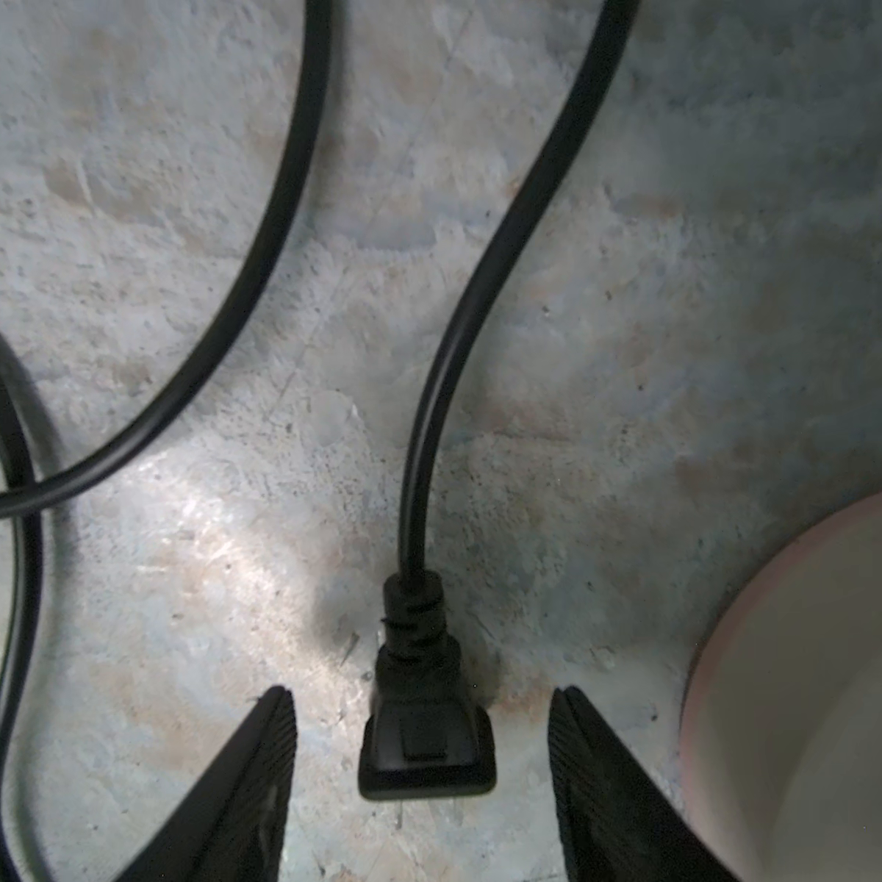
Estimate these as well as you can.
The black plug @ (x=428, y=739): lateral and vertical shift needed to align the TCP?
Right by 0.2 centimetres, down by 0.1 centimetres.
